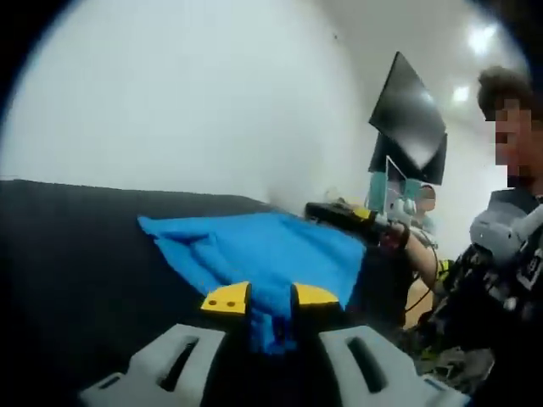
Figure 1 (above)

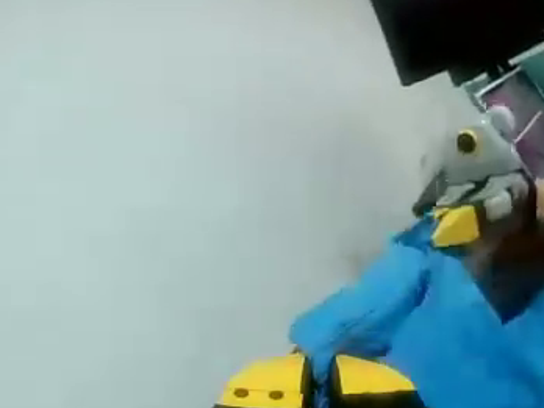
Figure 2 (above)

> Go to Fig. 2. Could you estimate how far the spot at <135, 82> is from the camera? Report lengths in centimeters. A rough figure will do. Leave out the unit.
70
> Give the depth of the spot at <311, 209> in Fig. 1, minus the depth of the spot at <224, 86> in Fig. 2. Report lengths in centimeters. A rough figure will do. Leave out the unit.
63
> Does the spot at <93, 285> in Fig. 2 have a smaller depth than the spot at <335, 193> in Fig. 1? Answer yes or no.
Yes.
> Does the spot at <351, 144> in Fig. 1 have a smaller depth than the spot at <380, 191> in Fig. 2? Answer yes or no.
No.
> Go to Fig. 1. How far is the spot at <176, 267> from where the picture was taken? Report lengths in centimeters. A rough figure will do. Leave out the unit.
17
